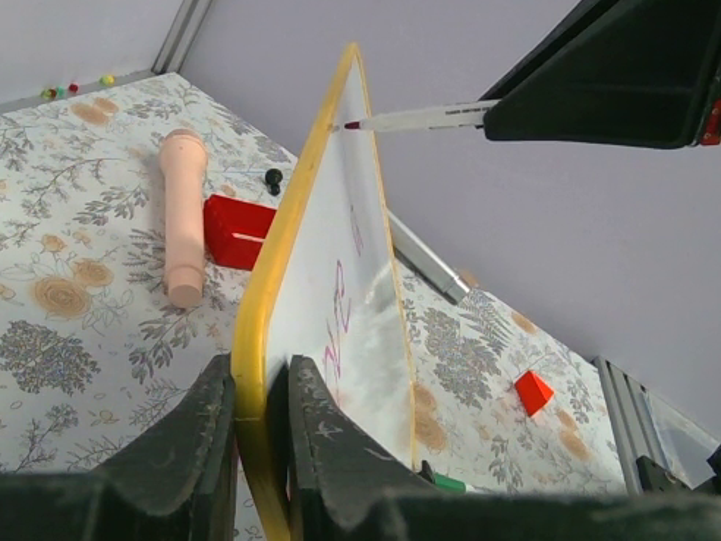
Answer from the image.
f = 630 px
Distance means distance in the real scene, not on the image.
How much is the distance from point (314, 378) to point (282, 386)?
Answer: 0.012 meters
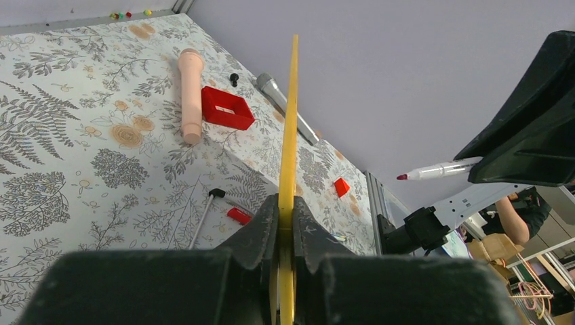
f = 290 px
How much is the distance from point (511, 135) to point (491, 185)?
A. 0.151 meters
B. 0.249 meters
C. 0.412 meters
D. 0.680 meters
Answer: C
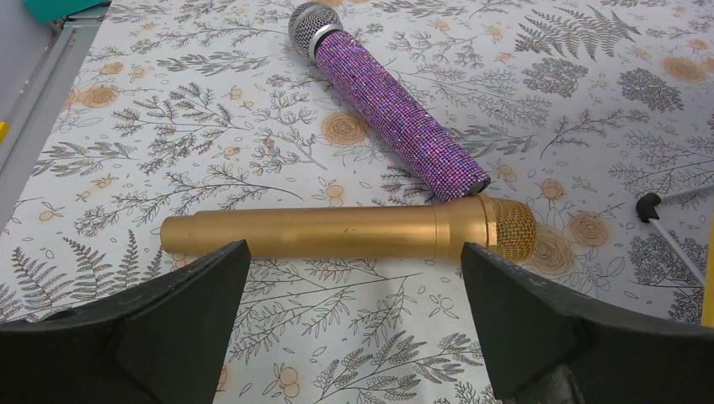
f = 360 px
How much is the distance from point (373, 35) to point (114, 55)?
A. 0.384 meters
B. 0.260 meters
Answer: B
